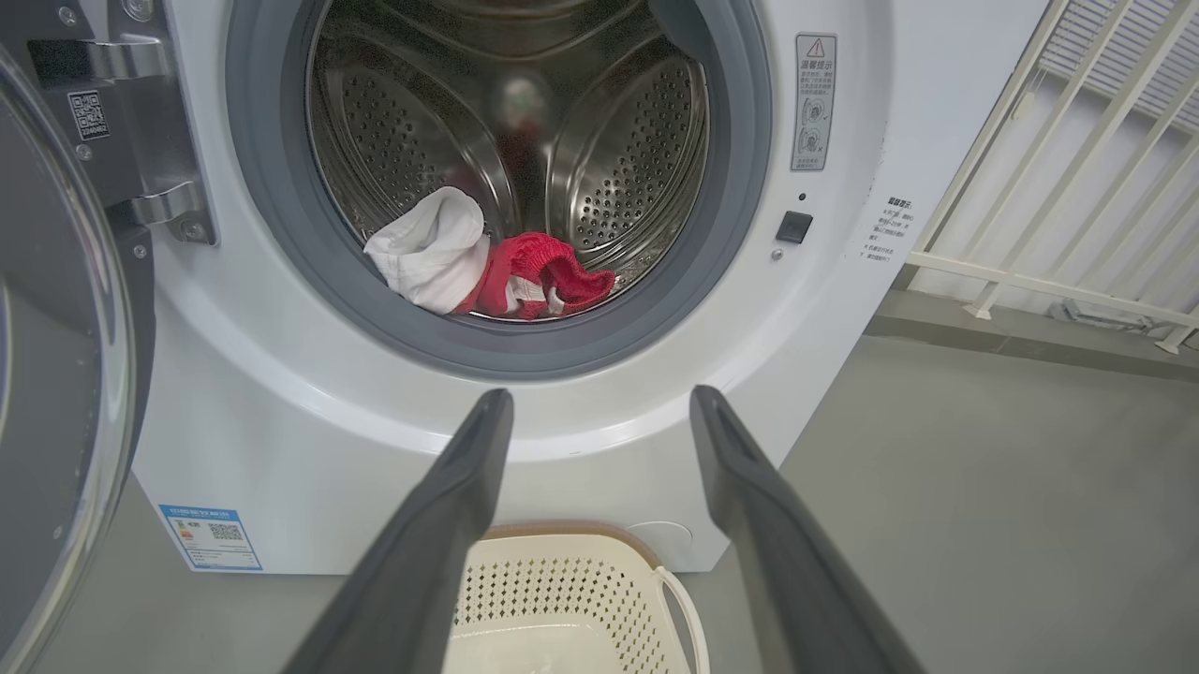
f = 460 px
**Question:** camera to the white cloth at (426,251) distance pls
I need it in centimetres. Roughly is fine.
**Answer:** 37

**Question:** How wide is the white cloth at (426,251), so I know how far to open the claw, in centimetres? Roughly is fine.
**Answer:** 9

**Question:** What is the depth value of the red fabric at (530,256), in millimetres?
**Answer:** 388

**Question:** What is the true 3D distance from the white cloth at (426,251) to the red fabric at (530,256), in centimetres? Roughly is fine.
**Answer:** 8

